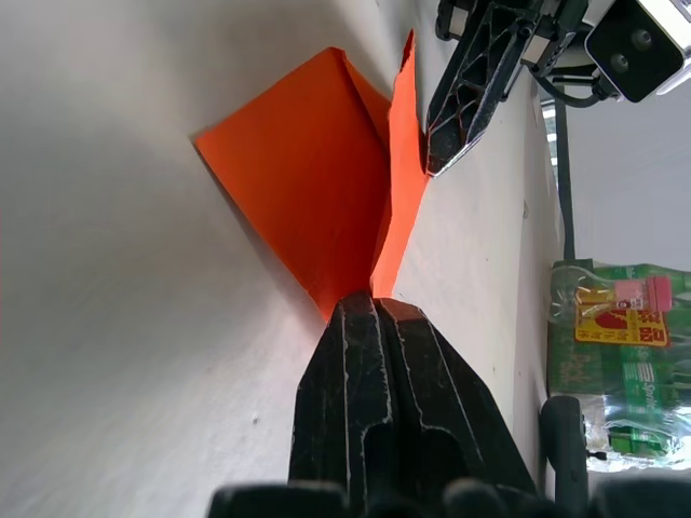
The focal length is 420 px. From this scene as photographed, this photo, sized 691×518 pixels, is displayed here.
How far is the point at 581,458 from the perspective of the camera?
0.351m

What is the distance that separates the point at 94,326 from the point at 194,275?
0.065 ft

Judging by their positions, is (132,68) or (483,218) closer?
(132,68)

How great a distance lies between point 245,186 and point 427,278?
0.366 feet

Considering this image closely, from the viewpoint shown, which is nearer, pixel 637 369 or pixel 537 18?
pixel 537 18

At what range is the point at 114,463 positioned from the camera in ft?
0.207

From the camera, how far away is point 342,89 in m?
0.132

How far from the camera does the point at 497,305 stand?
285mm

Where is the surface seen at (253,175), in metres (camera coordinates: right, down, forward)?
(-0.021, -0.018, 0.095)

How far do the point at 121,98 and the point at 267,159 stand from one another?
0.035 m

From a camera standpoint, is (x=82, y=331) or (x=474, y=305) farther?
(x=474, y=305)

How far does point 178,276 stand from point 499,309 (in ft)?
0.838

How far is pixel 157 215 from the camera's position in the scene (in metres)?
0.074

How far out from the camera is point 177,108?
8.0 cm

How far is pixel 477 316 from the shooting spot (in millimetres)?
245

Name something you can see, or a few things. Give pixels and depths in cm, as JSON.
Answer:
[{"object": "paper", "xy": [313, 183], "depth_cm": 11.3}]

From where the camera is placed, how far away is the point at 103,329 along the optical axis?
64 millimetres

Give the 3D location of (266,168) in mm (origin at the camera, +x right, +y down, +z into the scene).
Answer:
(-19, -20, 99)
